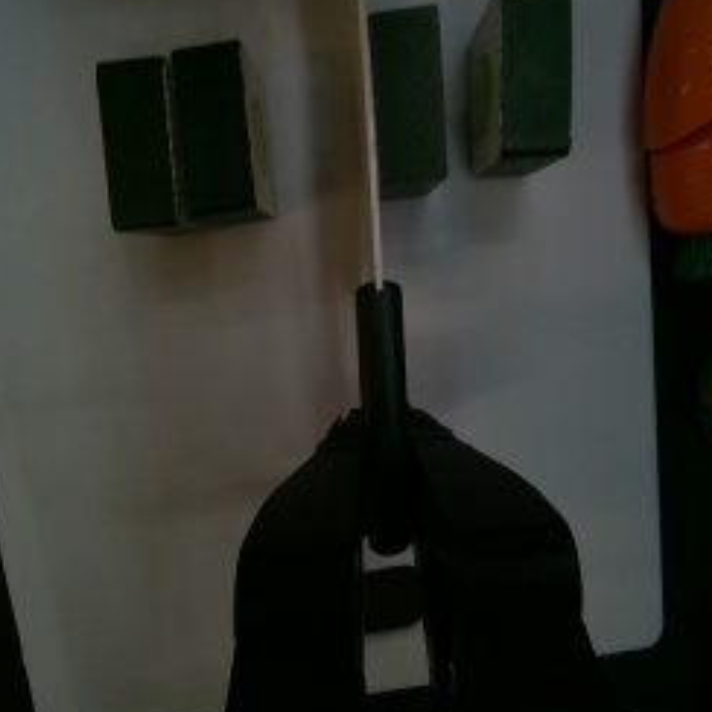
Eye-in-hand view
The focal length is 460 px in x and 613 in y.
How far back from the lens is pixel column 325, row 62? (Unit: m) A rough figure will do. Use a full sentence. The camera is separated from pixel column 325, row 62 by 0.17 m.
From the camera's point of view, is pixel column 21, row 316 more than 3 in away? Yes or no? yes
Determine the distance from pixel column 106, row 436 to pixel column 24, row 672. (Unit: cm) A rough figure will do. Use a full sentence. The distance of pixel column 106, row 436 from pixel column 24, row 672 is about 8 cm.
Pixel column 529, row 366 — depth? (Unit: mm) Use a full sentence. Pixel column 529, row 366 appears at a camera distance of 182 mm.
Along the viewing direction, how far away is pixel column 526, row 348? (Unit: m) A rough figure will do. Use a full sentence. In this image, the depth of pixel column 526, row 348 is roughly 0.18 m.
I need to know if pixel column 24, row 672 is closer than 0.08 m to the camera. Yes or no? no
